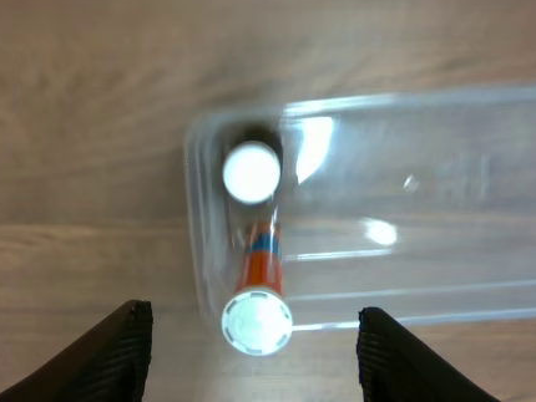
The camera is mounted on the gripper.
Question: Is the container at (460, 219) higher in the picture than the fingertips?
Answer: Yes.

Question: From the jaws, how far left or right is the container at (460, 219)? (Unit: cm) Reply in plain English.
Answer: Lining my fingers up with the container at (460, 219) takes a sideways move of 17.0 cm to the right.

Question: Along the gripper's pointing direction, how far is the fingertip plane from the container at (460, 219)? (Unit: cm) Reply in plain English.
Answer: Along the tool axis, the container at (460, 219) sits beyond the tool tip by 21.2 cm.

